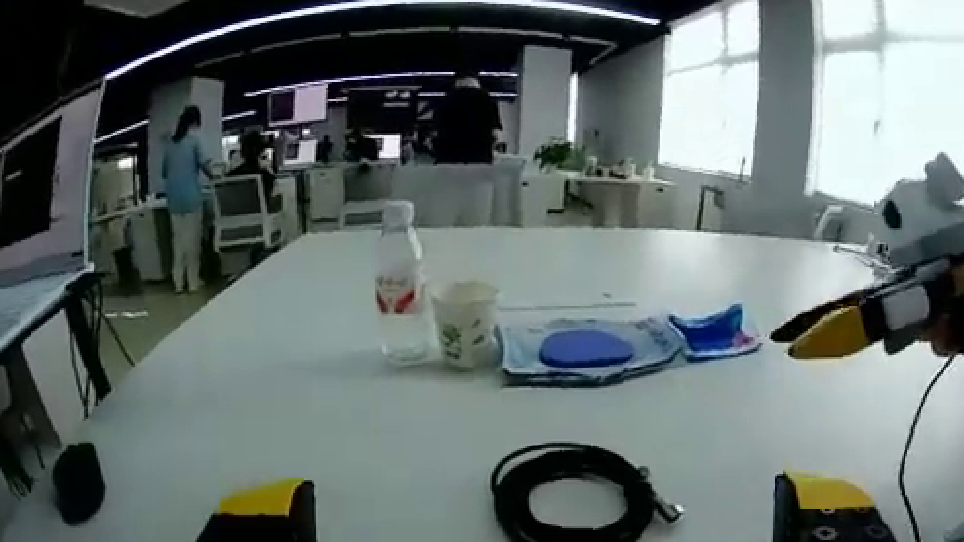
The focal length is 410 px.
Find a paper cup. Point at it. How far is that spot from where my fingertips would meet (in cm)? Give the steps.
Where the fingertips would meet: pixel (537, 461), depth ≈ 12.4 cm
Paper cup: pixel (463, 307), depth ≈ 40.2 cm
Ahead = object depth − fingertip depth = 40.2 − 12.4 = 27.8 cm
Right of the fingertips ≈ -7.8 cm
Down from the fingertips ≈ -4.6 cm
Distance = √(ahead² + right² + down²) = √(27.8² + (-7.8)² + (-4.6)²) = 29.2 cm
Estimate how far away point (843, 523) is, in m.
0.068
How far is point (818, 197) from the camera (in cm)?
228.9
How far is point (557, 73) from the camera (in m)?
5.476
